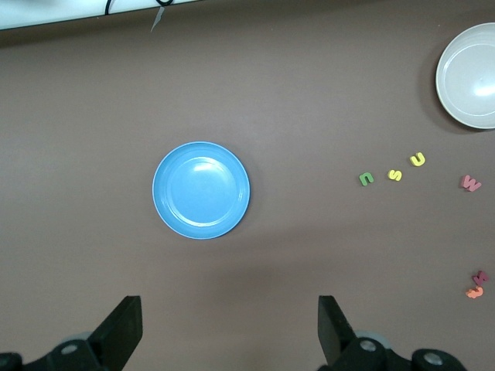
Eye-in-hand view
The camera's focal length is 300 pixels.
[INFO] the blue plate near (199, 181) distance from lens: 620 mm
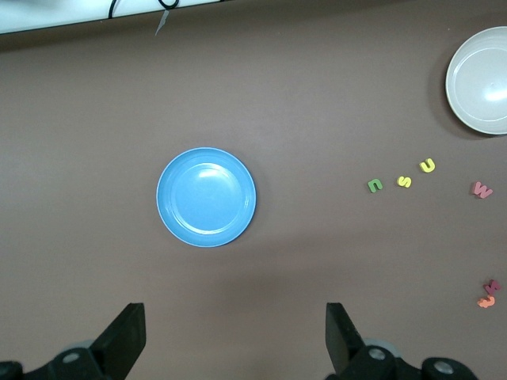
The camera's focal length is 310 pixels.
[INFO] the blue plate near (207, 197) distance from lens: 622 mm
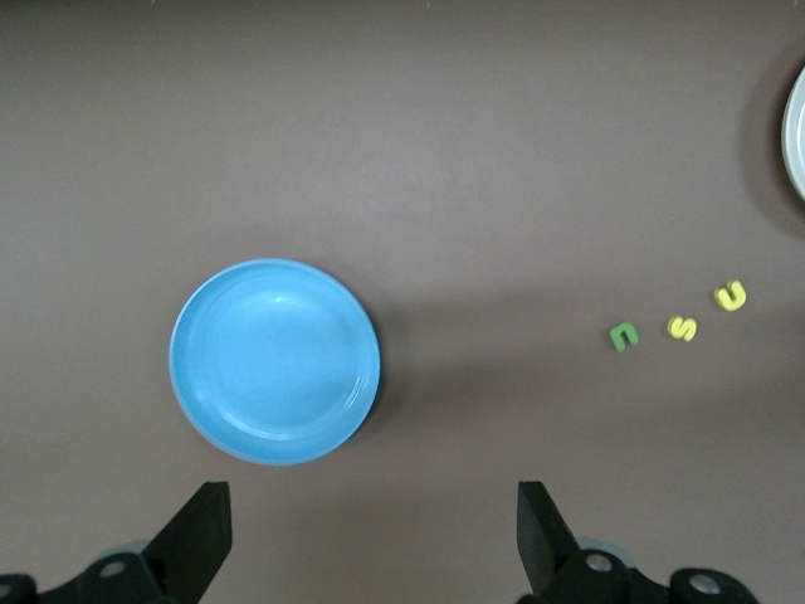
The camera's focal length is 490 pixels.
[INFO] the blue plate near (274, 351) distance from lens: 473 mm
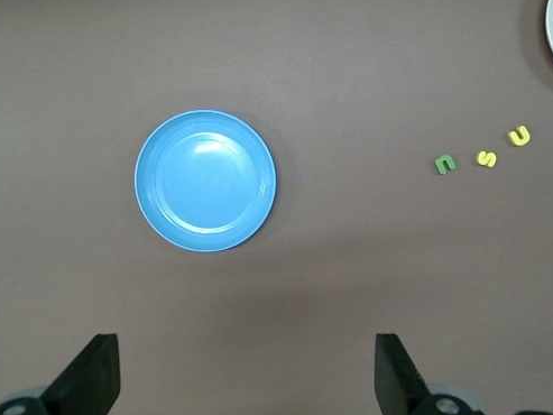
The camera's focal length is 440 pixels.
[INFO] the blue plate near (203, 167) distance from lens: 620 mm
